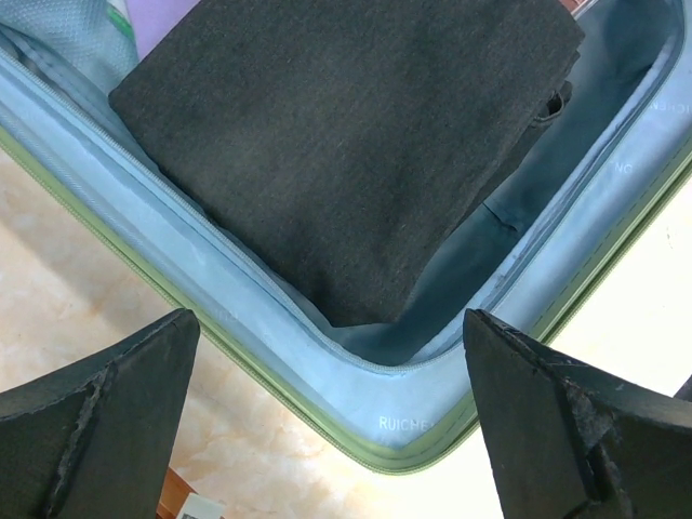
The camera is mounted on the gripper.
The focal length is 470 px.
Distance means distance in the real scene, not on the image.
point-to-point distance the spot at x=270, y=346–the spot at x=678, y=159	27.2cm
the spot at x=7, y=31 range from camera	30.5cm
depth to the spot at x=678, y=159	29.3cm
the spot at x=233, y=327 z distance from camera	25.9cm
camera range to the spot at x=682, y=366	41.1cm
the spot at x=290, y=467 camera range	35.7cm
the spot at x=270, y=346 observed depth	26.0cm
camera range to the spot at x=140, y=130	27.1cm
